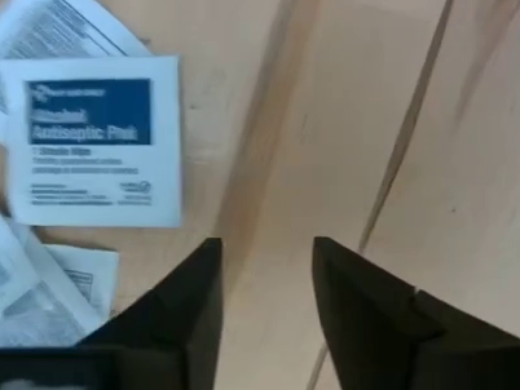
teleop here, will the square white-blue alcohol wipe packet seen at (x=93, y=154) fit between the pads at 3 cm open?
no

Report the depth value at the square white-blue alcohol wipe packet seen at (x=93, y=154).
12.3 cm

